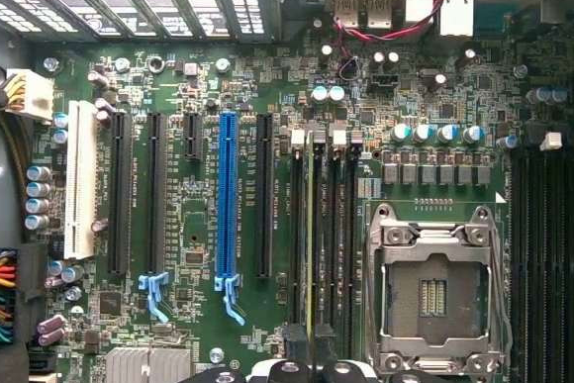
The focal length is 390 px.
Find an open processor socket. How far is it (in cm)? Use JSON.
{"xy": [433, 292], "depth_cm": 21.9}
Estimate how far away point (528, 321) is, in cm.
22.0
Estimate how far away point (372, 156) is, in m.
0.224
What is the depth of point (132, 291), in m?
0.224
